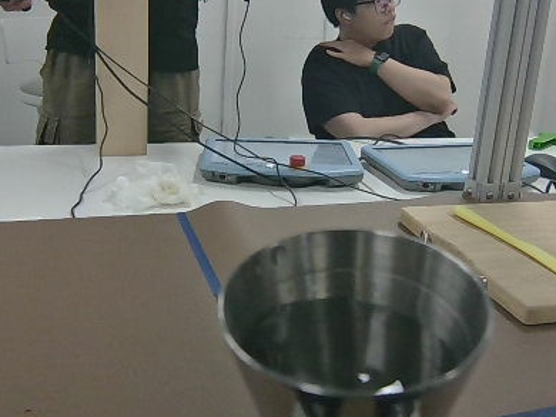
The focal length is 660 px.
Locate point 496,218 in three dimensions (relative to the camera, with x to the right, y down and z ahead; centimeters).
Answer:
(24.1, 1.1, 72.7)

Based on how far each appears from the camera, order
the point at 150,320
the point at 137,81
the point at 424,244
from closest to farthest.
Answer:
1. the point at 424,244
2. the point at 150,320
3. the point at 137,81

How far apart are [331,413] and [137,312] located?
0.37 meters

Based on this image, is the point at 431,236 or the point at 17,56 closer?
the point at 431,236

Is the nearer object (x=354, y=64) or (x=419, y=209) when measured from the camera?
(x=419, y=209)

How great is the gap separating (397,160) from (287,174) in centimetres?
25.8

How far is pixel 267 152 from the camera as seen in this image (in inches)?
49.84

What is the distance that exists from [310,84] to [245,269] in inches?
69.73

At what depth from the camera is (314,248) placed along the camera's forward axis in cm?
23.2

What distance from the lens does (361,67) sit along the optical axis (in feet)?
6.25

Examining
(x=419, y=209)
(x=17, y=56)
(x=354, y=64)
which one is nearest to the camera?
(x=419, y=209)

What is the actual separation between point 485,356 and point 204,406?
0.21 m

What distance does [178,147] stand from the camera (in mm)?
1374

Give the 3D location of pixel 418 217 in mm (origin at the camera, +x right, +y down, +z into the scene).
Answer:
(152, 9, 716)

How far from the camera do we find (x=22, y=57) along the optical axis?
215.5 cm

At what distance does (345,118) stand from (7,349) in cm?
146.1

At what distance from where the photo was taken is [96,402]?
0.42m

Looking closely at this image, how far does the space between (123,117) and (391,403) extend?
3.810ft

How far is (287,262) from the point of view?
23.0 cm

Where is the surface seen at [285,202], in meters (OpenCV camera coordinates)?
(0.013, -0.010, 1.100)

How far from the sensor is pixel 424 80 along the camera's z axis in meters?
1.86

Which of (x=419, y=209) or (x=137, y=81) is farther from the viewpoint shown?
(x=137, y=81)

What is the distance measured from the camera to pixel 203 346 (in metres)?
0.49
